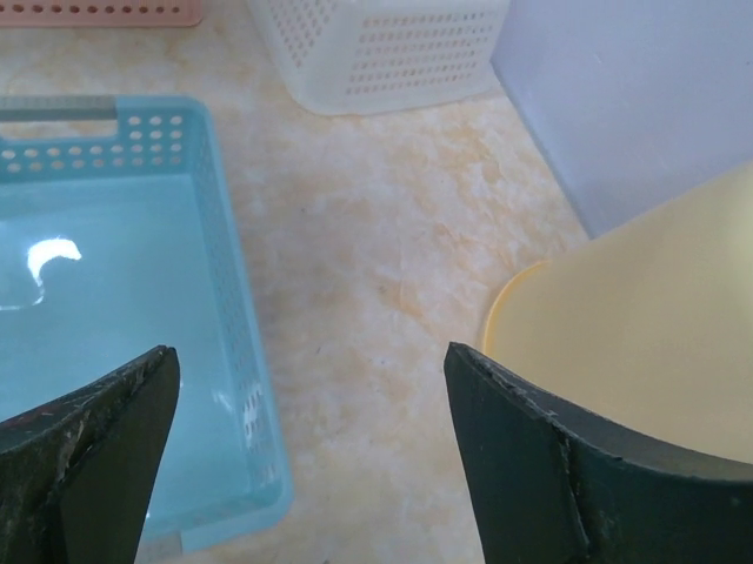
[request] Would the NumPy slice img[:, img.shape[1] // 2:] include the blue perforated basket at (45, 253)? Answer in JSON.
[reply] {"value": "no"}
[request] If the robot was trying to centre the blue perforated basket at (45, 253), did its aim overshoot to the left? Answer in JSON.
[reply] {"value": "no"}
